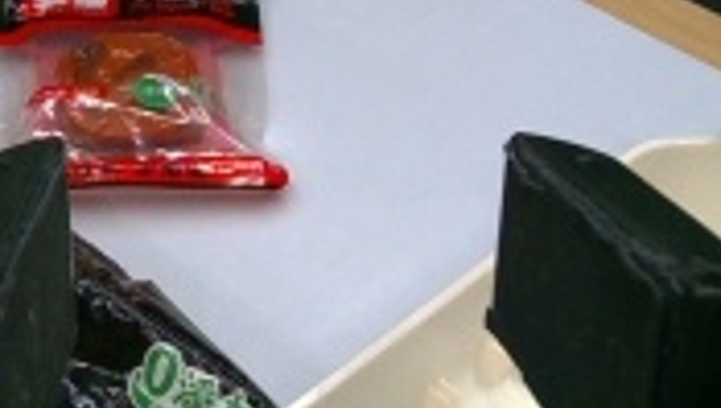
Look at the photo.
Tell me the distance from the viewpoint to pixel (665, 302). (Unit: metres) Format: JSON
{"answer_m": 0.074}

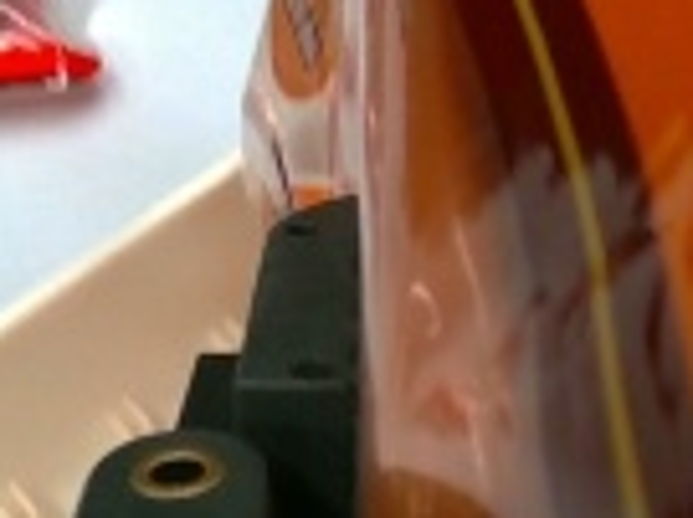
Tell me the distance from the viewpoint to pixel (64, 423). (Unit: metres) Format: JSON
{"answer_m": 0.201}

